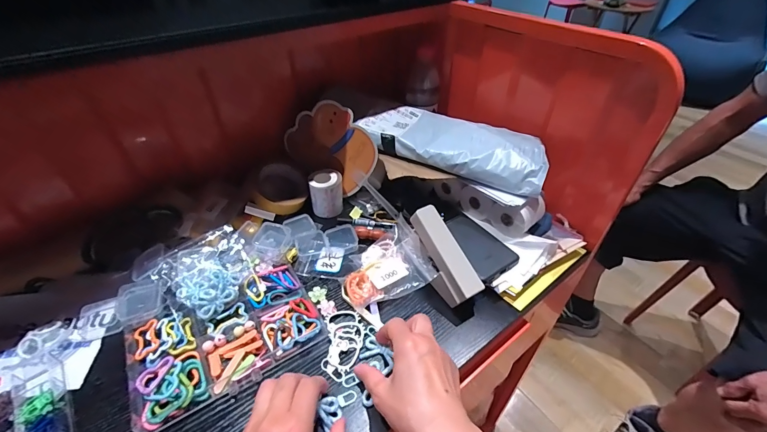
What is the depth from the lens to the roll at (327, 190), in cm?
58.8
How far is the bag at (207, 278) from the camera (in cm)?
46.7
